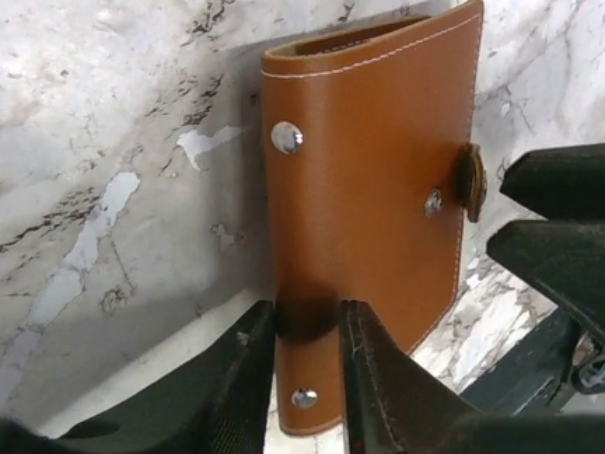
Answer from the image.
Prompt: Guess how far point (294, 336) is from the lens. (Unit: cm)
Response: 15.3 cm, roughly.

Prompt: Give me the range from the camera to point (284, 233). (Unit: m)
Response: 0.139 m or so.

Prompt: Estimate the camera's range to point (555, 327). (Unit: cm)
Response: That's 36.5 cm.

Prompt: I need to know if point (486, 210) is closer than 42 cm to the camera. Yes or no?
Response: Yes

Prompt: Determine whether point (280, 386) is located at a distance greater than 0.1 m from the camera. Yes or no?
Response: Yes

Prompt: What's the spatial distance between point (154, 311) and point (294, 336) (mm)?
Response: It comes to 35 mm.

